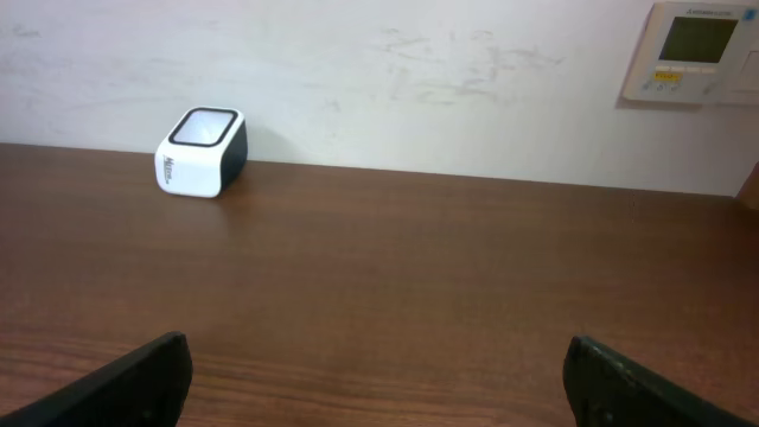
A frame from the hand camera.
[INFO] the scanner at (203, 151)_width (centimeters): 12.0
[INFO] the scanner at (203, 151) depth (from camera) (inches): 19.4
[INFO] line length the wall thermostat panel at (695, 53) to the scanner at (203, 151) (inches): 26.3
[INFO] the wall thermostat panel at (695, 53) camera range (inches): 20.3
